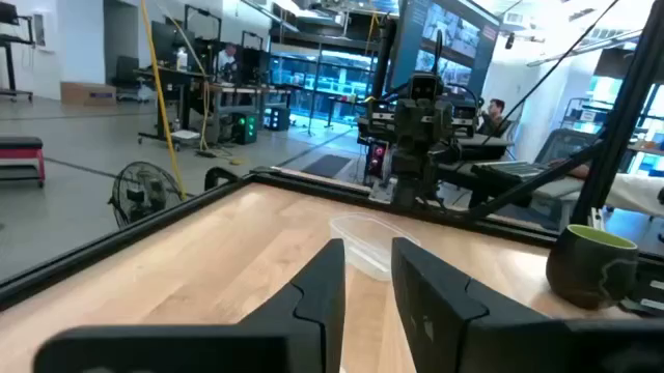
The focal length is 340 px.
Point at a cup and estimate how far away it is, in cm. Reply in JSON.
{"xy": [591, 263], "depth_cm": 46.9}
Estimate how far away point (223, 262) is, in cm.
44.8
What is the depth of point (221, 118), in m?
5.174
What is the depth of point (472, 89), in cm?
164.5
